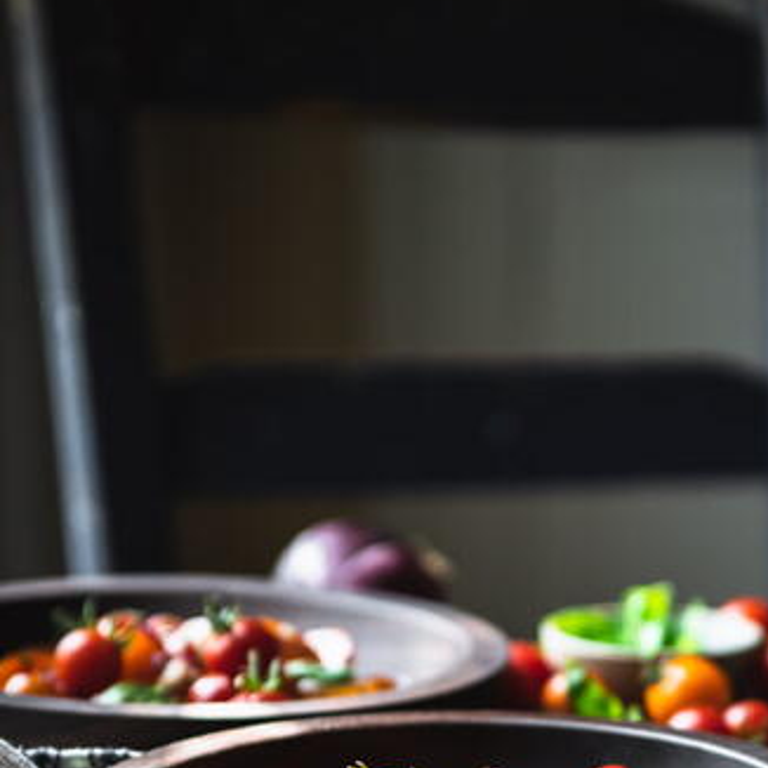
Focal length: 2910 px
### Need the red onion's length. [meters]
0.09

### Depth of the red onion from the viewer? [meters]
1.49

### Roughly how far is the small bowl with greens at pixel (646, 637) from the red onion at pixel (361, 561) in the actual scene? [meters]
0.23

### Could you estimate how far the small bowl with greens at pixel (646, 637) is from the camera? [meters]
1.30

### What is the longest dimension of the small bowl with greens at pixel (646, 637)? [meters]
0.10

